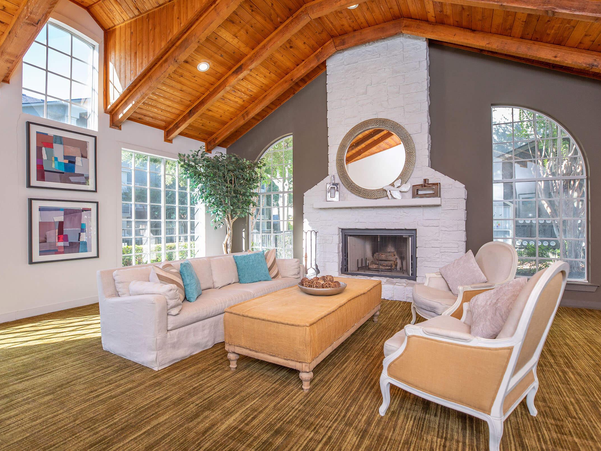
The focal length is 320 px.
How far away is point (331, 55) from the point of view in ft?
17.5

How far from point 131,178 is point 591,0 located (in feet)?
19.6

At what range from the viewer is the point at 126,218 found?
5.20m

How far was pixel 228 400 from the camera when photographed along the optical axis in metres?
2.09

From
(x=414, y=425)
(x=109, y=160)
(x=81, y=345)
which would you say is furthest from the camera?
(x=109, y=160)

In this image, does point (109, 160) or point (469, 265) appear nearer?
point (469, 265)

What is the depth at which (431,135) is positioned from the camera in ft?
15.8

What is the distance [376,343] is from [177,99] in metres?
4.64

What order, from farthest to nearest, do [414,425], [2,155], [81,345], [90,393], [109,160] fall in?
[109,160] → [2,155] → [81,345] → [90,393] → [414,425]

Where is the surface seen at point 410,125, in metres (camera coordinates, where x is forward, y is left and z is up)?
(4.75, -1.64, 1.49)

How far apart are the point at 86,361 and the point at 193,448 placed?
1.64m

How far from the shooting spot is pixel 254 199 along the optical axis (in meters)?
6.65

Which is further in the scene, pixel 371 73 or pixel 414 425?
pixel 371 73

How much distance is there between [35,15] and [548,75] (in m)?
5.90

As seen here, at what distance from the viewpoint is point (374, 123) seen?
4.98 meters

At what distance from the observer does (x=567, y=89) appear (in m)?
4.12

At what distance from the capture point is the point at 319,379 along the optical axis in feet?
7.70

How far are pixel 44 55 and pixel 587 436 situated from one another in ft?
21.1

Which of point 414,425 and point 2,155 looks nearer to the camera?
point 414,425

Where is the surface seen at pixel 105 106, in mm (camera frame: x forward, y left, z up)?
(4847, 2869, 1758)

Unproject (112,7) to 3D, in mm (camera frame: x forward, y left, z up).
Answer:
(4431, 2529, 2934)

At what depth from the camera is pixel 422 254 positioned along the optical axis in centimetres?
465

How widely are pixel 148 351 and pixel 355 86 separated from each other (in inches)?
182
